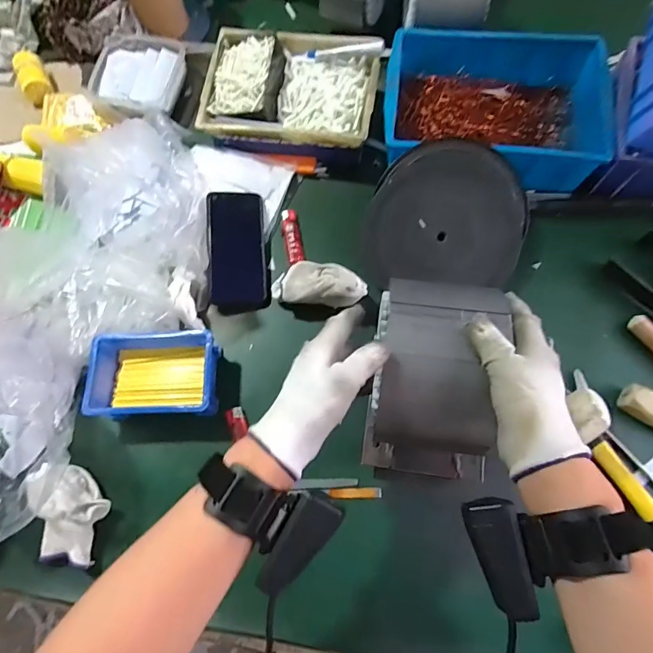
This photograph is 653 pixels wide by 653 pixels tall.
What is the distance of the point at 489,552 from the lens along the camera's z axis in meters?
0.287

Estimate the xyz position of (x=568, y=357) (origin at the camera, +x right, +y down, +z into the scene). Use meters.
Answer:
(0.309, 0.040, 0.549)

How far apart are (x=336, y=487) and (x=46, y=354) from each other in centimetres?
40.2

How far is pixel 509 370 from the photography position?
30.6 cm

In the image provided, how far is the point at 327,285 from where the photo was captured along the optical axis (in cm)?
53.4

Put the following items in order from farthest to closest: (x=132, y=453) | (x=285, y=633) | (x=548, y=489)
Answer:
(x=132, y=453), (x=285, y=633), (x=548, y=489)

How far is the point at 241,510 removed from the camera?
27.8cm

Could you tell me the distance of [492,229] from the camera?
54.6cm

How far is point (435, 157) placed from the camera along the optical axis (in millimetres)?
532

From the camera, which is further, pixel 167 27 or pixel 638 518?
pixel 167 27

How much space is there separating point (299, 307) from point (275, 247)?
0.357 feet

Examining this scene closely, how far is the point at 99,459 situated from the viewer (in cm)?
52.8

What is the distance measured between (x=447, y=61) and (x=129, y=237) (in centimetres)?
53.3

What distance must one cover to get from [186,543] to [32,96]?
32.52 inches

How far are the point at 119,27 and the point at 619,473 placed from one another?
3.266 feet

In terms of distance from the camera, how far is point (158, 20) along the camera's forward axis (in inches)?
29.40

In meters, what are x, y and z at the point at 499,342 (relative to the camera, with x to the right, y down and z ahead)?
(0.130, 0.012, 0.322)

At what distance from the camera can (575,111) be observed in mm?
650

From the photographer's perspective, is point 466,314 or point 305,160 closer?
point 466,314

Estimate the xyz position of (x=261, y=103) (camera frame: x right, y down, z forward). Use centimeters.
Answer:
(-9.2, -31.5, 60.9)

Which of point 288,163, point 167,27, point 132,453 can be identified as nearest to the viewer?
point 132,453

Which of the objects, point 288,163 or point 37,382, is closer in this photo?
point 37,382

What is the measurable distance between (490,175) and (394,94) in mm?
184
